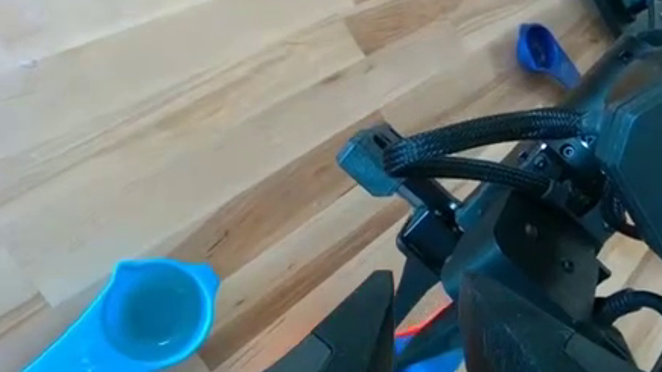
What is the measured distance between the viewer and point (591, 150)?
0.20 metres

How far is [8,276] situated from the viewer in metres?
0.30

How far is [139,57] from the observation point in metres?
0.36

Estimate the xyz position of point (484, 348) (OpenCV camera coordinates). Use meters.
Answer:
(0.027, 0.028, 0.082)

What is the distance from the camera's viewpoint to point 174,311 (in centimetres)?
31.3

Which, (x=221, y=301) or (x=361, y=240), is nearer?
(x=221, y=301)

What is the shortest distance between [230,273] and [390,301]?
27.2 centimetres

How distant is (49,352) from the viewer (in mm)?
275

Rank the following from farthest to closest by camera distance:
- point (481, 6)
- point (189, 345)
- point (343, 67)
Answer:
point (481, 6) > point (343, 67) > point (189, 345)

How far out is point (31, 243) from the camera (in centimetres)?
30.5

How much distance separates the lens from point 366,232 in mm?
398

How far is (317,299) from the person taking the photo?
1.204 feet

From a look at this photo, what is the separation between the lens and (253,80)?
388mm

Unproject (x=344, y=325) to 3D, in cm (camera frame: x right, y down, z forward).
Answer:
(0.2, 2.2, 7.6)

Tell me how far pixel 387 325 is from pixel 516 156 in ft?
0.55

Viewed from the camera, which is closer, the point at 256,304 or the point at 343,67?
the point at 256,304

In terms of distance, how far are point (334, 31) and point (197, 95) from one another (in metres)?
0.14

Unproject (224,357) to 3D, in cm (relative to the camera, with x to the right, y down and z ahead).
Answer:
(-7.0, 11.4, 33.1)

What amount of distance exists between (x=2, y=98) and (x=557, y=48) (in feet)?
1.64

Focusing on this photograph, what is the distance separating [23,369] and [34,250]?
2.66 inches

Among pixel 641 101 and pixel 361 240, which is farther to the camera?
pixel 361 240

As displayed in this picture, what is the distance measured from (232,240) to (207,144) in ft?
0.23

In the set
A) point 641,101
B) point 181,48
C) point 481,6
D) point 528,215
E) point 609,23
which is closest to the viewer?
point 641,101
